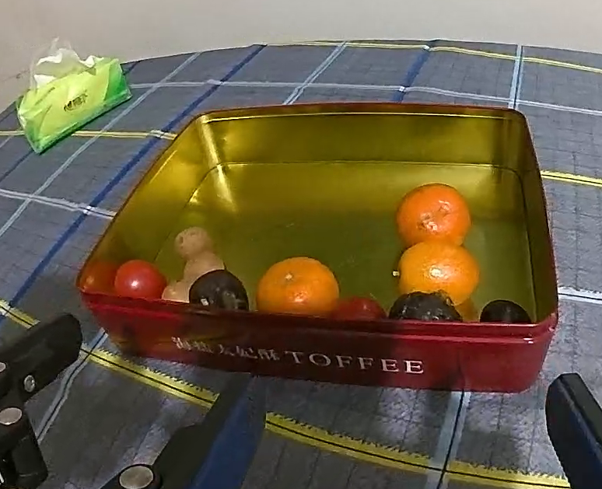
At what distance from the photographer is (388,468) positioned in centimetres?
18.4

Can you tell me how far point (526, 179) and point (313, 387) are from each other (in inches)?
7.00

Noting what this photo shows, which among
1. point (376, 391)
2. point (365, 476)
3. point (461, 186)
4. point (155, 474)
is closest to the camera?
point (155, 474)

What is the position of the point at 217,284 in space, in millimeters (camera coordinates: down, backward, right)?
(20, -244, -43)

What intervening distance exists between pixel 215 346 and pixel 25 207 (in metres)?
0.31

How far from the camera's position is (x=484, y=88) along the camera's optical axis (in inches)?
16.10

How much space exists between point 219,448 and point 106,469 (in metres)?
0.16

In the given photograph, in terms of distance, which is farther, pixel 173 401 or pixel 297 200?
pixel 297 200

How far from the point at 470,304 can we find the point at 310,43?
438 millimetres

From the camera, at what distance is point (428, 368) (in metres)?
0.19

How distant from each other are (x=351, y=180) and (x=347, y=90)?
0.15m

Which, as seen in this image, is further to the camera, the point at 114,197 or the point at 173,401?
the point at 114,197

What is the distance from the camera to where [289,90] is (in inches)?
18.38

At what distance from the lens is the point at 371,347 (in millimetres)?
192

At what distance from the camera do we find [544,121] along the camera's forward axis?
353mm

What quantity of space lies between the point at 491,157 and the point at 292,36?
0.49 metres

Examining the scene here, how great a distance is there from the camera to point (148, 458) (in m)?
0.21

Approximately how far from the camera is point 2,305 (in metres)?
0.32

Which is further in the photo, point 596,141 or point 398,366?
point 596,141

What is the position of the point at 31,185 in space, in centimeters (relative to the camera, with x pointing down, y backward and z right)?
(-6.1, -44.3, -28.7)

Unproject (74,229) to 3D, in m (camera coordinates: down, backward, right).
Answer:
(-0.013, -0.364, -0.189)

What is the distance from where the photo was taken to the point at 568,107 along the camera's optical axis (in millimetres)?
365

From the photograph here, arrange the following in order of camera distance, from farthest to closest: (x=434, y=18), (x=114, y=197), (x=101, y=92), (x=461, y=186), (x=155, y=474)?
(x=434, y=18) → (x=101, y=92) → (x=114, y=197) → (x=461, y=186) → (x=155, y=474)
